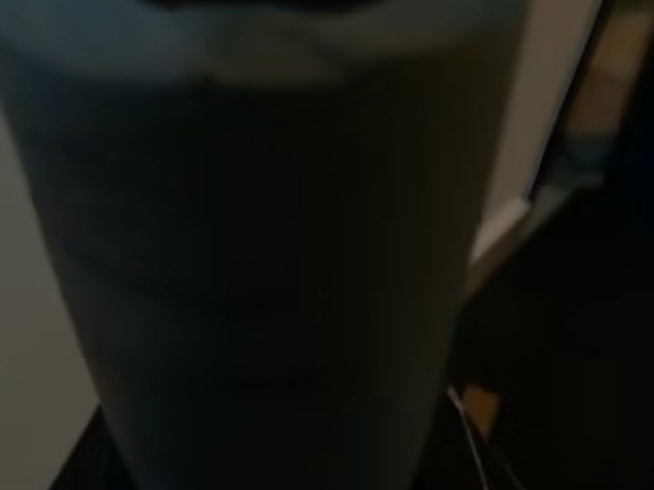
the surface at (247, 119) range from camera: 5.1 centimetres
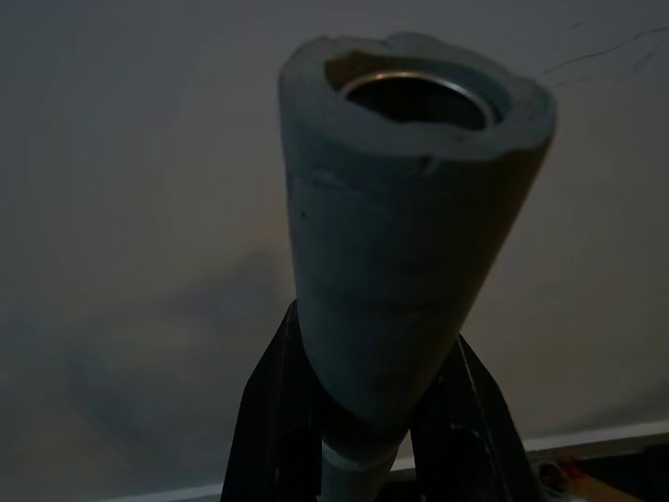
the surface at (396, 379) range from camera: 6.5 centimetres
